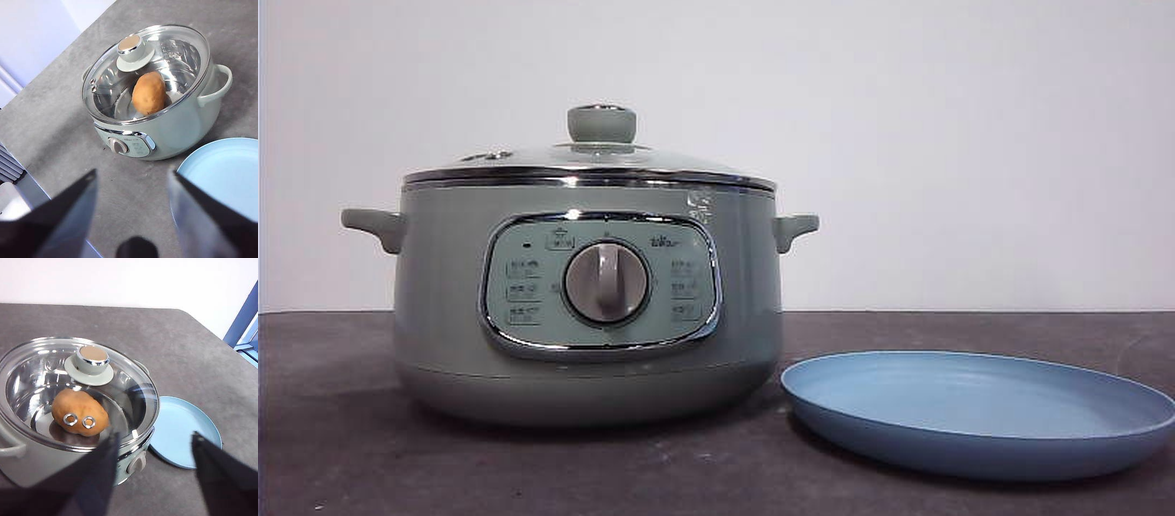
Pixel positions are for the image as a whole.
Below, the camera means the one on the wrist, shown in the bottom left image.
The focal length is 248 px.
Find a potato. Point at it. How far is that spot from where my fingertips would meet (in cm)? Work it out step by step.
Where the fingertips would meet: at (158, 449), depth ~ 12.3 cm
Potato: at (80, 413), depth ~ 38.0 cm
Forward = object depth - fingertip depth = 38.0 - 12.3 = 25.7 cm
Right of the fingertips ~ -11.7 cm
Down from the fingertips ~ 0.6 cm
Total distance = sqrt(forward**2 + right**2 + down**2) = sqrt(25.7**2 + (-11.7)**2 + 0.6**2) = 28.2 cm
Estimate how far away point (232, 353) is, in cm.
103.5
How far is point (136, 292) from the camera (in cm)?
99.2
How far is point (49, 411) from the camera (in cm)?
43.1
